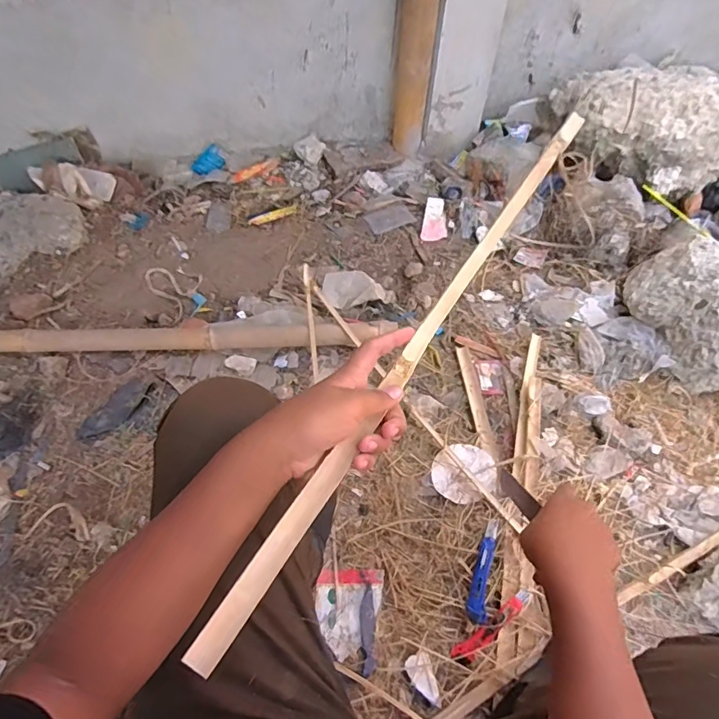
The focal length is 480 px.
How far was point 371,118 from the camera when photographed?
4.885 ft

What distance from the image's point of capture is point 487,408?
1.02m

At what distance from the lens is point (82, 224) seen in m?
1.26

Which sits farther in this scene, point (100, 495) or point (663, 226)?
point (663, 226)

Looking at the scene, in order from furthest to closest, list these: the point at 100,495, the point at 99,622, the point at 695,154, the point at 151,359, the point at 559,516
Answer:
the point at 695,154, the point at 151,359, the point at 100,495, the point at 559,516, the point at 99,622

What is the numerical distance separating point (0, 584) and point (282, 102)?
1.32 meters

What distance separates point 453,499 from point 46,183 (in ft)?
4.28

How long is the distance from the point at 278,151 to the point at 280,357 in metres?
0.73

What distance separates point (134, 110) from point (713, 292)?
1459mm

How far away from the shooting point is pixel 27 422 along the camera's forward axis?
36.94 inches

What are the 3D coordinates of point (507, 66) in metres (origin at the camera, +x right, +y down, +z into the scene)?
(0.420, -0.809, 1.470)

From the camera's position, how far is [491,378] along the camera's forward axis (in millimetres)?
1063

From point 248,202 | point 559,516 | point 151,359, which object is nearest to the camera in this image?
point 559,516

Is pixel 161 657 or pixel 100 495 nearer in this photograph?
pixel 161 657

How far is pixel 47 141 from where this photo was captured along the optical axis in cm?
136.8

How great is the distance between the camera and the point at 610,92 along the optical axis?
1.27m

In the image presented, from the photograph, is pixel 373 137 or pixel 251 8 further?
pixel 373 137

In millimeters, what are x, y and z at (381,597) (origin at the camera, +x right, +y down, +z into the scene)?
(38, 406, 757)

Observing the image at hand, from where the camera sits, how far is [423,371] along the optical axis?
107.0cm

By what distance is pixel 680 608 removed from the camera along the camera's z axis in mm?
779

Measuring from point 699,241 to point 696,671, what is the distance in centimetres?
104.1

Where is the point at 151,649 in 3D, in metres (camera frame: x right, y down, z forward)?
(-0.156, 0.220, 0.332)

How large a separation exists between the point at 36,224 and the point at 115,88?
407mm
